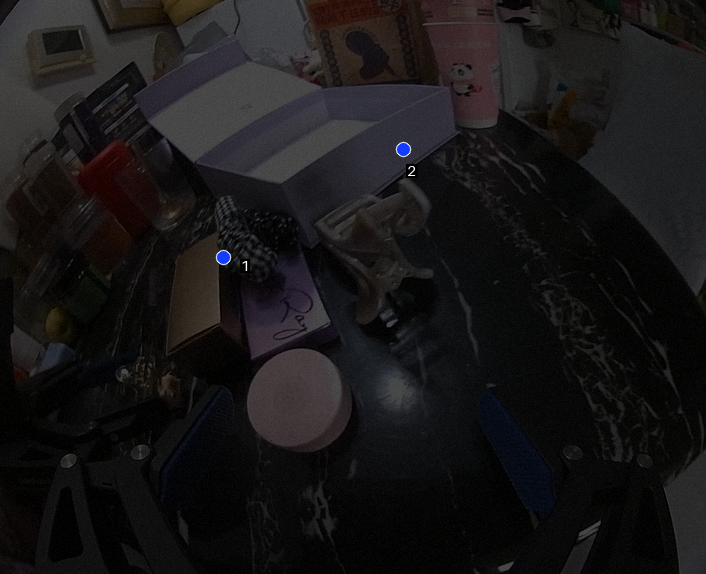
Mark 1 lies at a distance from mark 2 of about 7.1 in.
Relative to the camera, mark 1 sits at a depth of 7.1 in.
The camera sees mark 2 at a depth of 9.8 in.
